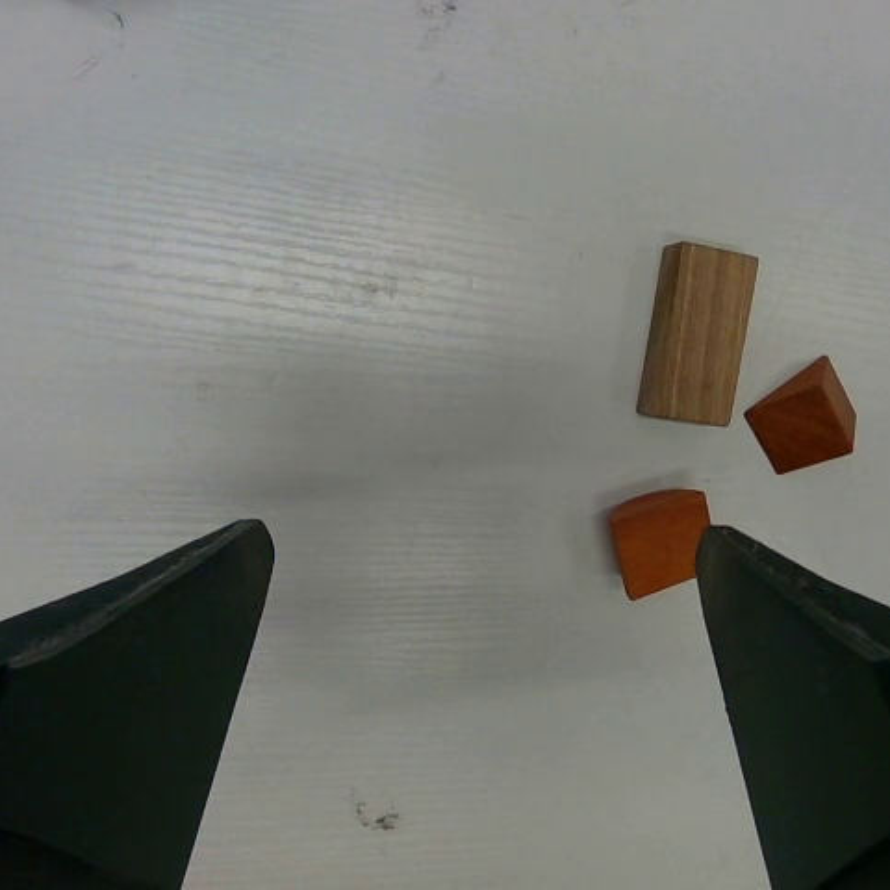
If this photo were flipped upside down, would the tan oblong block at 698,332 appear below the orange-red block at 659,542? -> Yes
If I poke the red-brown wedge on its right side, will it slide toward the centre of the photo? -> Yes
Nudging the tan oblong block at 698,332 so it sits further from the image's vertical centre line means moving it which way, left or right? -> Right
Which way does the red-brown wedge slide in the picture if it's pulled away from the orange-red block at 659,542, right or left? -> Right
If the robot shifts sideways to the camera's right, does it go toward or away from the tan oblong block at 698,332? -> Toward
